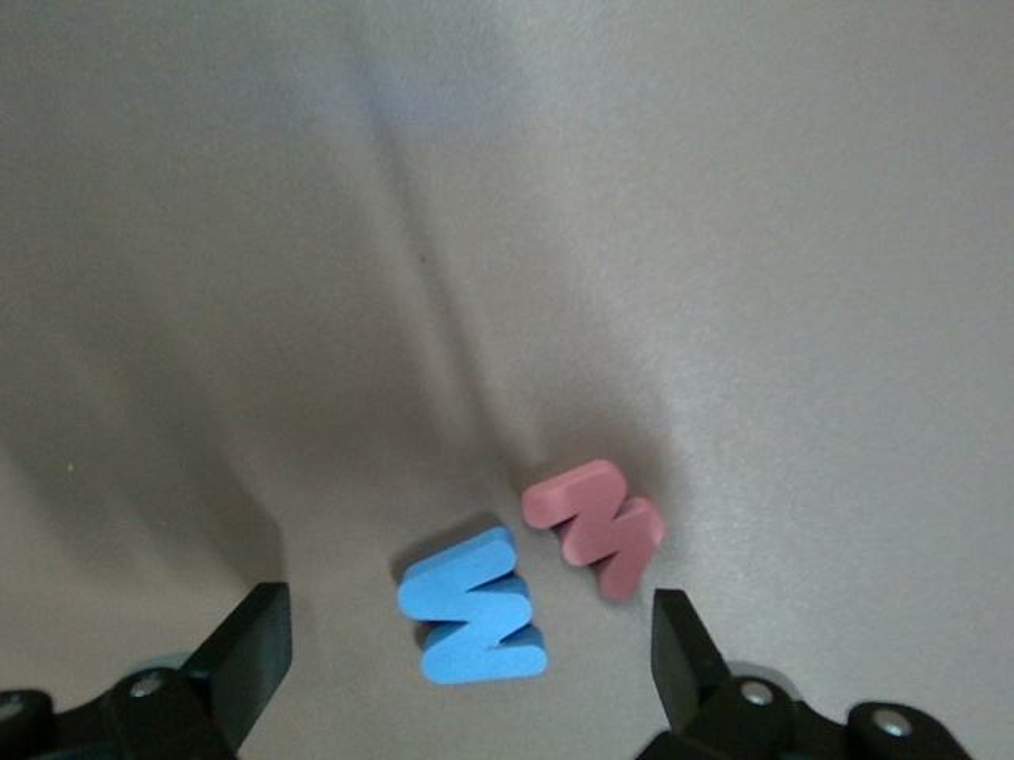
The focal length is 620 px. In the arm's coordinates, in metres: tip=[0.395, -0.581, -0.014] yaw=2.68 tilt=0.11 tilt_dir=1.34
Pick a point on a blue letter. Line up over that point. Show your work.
Blue letter: pixel (472, 611)
Going straight down, the gripper lands at: (473, 618)
Gap right in the picture ≈ 0.000 m
Gap up in the picture ≈ 0.010 m
Picture right, in the arm's axes = (cos(yaw), sin(yaw)) = (cos(2.68), sin(2.68)) = (-0.895, 0.445)
Picture up, in the arm's axes = (-sin(yaw), cos(yaw)) = (-0.445, -0.895)
Move = gap right × picture right + gap up × picture up = 0.000 × (-0.895, 0.445) + 0.010 × (-0.445, -0.895) = (-0.004, -0.009) m
New position = tip + move = (0.395, -0.581) + (-0.004, -0.009) = (0.391, -0.590) m
Length of the move = √((-0.004)² + (-0.009)²) = 0.010 m
Lined up already (within 0.02 m)? 0.010 < 0.02, so yes
